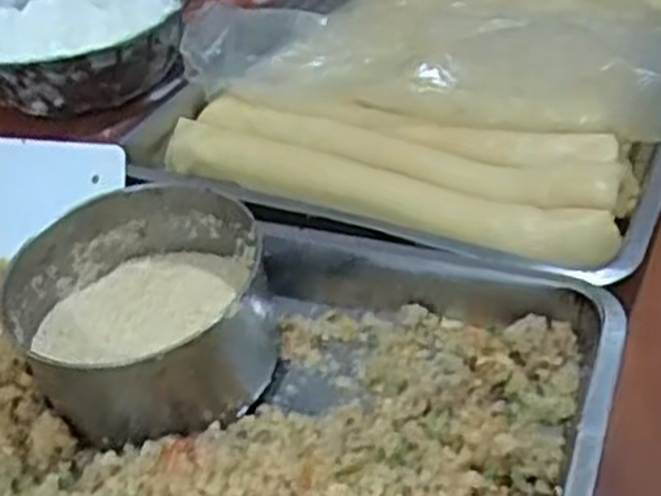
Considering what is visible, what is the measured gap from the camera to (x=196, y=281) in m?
0.538

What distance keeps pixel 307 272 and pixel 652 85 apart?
31.3 cm

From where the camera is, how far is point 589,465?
39.2 cm

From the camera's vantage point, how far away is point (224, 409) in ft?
1.585

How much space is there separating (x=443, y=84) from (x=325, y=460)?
33.6 centimetres

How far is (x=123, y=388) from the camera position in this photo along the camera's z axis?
44.9cm

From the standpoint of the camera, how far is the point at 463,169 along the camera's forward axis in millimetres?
629

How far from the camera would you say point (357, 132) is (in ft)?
2.200

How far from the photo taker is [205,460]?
0.445 meters

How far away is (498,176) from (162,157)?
0.267 m

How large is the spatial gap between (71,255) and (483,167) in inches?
11.23

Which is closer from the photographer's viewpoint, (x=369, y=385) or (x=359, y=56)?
(x=369, y=385)

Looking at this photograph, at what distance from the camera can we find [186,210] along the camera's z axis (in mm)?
541

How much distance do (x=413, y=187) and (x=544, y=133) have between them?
0.106 meters

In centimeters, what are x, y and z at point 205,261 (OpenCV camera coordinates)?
(-7.6, 0.8, 54.7)

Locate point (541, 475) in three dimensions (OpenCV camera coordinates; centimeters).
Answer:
(10.2, 11.0, 42.9)

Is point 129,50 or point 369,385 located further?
point 129,50

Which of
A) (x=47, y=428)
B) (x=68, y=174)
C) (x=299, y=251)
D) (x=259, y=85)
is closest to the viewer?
(x=47, y=428)

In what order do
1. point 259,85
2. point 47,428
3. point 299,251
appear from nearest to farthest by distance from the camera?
1. point 47,428
2. point 299,251
3. point 259,85

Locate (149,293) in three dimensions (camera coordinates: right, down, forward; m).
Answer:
(-0.107, 0.026, 0.532)

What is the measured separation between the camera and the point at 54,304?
52.6 centimetres

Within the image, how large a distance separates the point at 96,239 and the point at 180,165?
0.168m

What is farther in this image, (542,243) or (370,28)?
(370,28)
